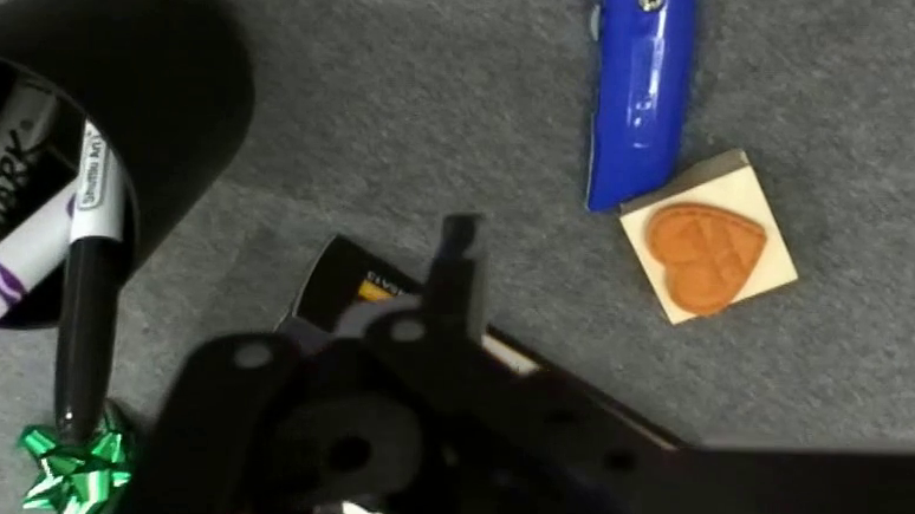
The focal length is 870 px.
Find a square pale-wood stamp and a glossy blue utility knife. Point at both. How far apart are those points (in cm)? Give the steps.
Square pale-wood stamp: pixel (708, 258), depth ~ 32.4 cm
Glossy blue utility knife: pixel (647, 37), depth ~ 29.6 cm
Offset across the image ~ 8.3 cm
Depth offset = 32.4 - 29.6 = 2.8 cm
Distance = sqrt(offset across the image**2 + depth offset**2) = sqrt(8.3**2 + 2.8**2) = 8.8 cm
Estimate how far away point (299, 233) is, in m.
0.35
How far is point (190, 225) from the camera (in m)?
0.35
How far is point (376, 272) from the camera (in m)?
0.34
